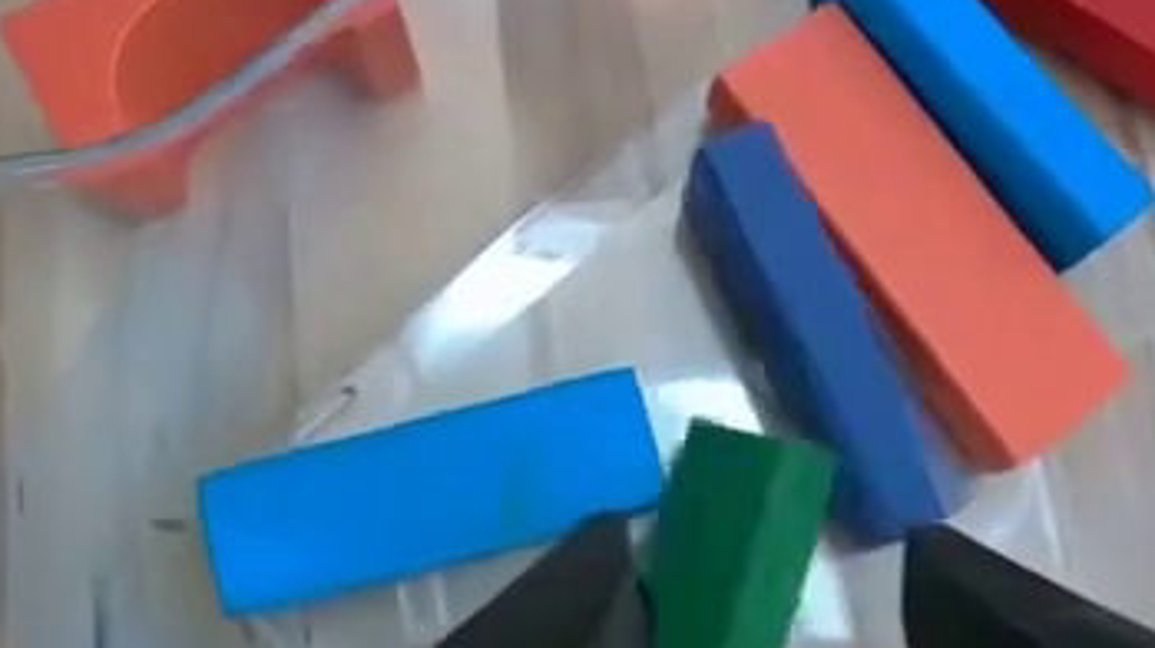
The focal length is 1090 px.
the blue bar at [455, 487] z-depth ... 7.3 in
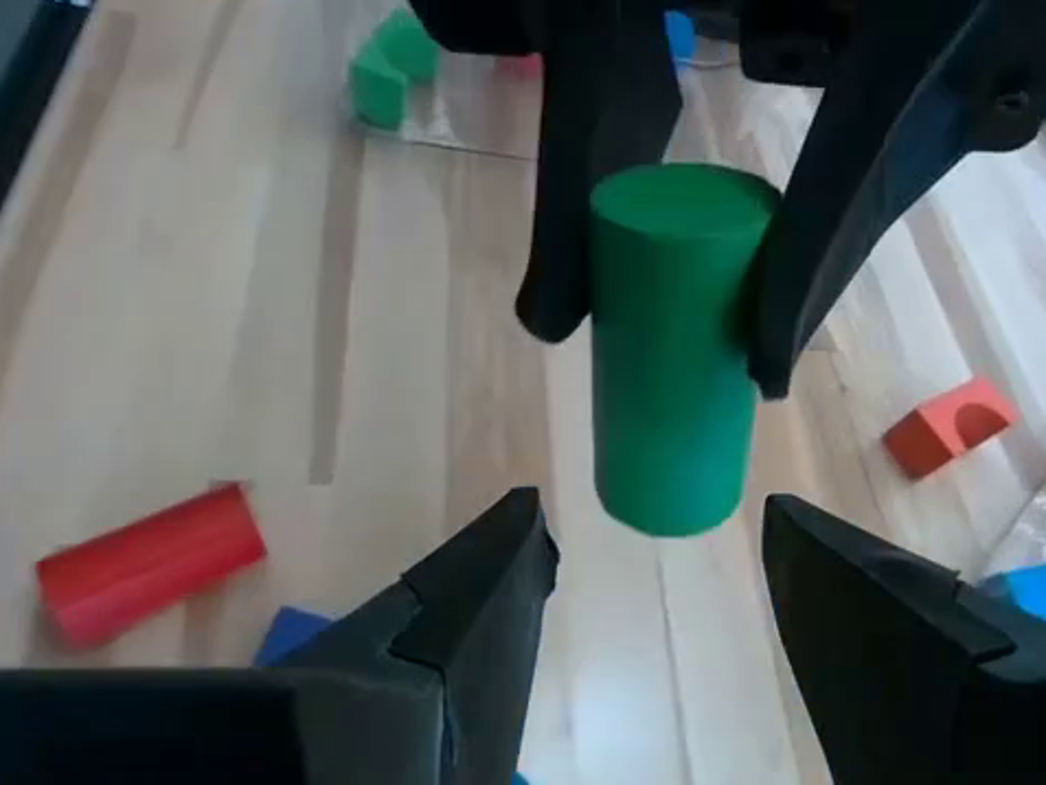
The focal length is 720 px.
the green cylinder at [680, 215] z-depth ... 4.1 in
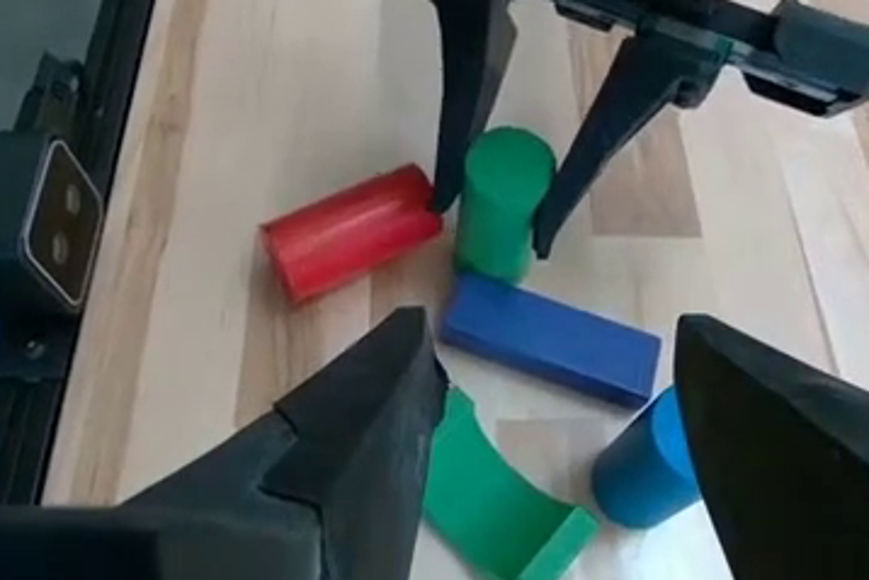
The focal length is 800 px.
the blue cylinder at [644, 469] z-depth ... 8.8 in
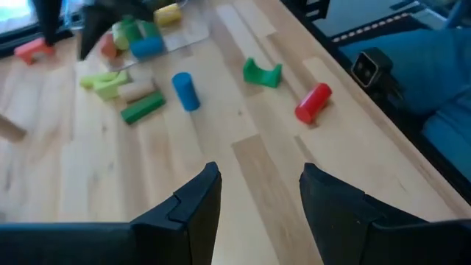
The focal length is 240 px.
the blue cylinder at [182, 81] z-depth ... 13.9 in
